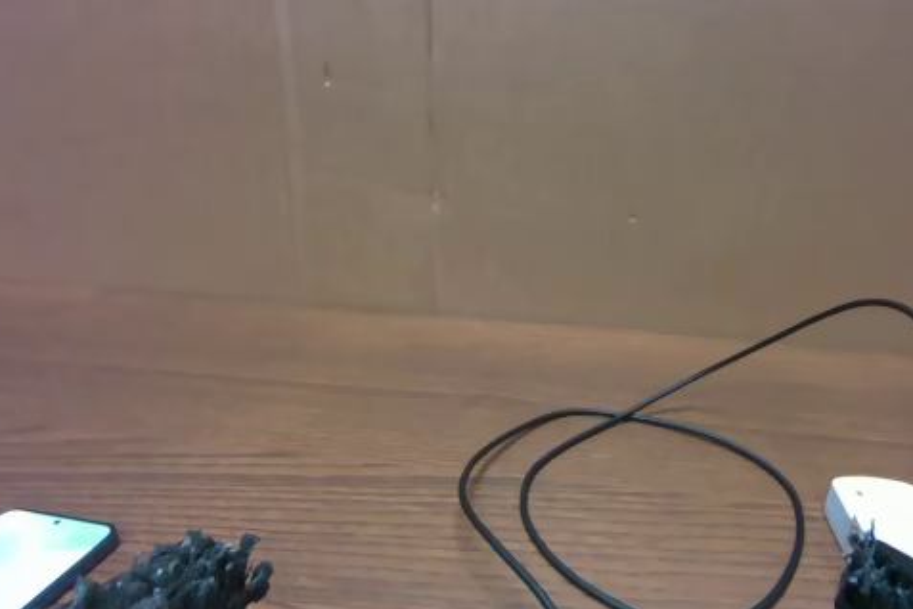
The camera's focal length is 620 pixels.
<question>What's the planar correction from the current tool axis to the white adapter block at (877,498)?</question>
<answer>Right 19.4 cm, down 16.4 cm</answer>
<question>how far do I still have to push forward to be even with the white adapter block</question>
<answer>22.2 cm</answer>
